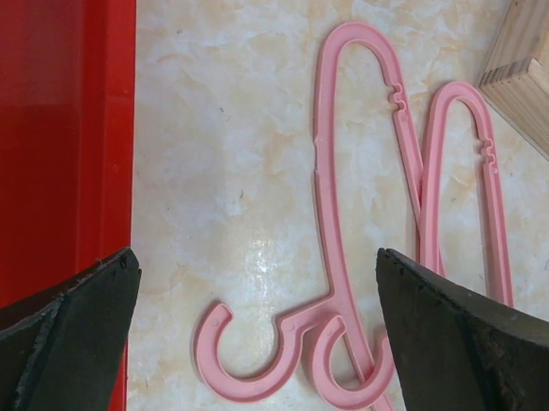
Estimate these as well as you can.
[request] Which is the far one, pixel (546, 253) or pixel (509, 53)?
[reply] pixel (546, 253)
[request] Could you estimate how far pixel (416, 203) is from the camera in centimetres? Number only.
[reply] 36.0
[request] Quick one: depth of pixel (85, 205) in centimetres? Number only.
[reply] 23.5
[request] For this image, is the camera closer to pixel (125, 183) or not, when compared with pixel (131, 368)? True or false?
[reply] true
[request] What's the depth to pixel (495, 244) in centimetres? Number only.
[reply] 40.4
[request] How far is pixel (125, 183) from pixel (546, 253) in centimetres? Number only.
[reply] 44.4
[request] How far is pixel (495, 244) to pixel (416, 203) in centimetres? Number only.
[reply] 10.9
